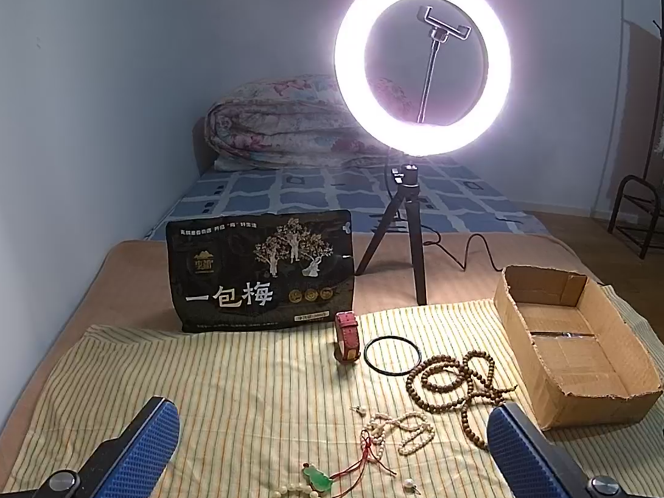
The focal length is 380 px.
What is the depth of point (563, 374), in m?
0.402
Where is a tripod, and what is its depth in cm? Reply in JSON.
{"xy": [407, 180], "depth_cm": 50.1}
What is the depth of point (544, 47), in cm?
137.1
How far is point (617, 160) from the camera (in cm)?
167.6
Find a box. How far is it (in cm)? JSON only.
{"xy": [587, 369], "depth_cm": 40.4}
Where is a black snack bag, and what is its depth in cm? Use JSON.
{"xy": [241, 271], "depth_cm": 45.7}
